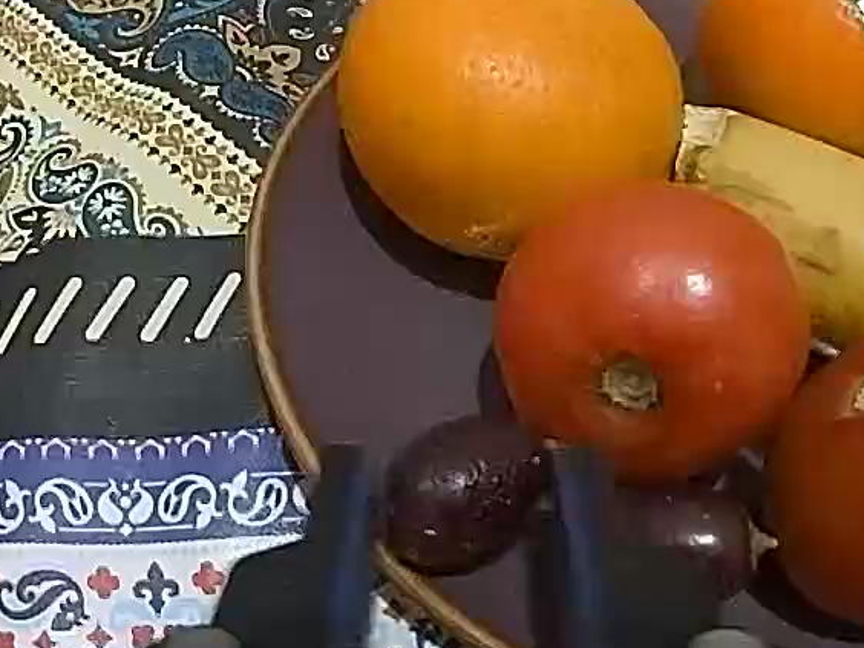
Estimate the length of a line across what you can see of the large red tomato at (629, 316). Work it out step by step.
Physical size: about 4.5 cm
Edge pixels: (511, 254), (787, 399)
Apparent size = sqrt((787 - 511)^2 + (399 - 254)^2) = 312 px
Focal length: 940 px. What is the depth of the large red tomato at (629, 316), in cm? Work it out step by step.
Depth = focal length * physical size / apparent size = 940 * 4.5 / 312 = 13.6 cm
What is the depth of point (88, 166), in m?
0.183
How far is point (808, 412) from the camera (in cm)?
12.4
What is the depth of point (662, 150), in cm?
16.2
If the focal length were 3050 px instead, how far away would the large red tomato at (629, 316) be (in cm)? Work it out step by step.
Depth = focal length * physical size / apparent size = 3050 * 4.5 / 312 = 44.0 cm
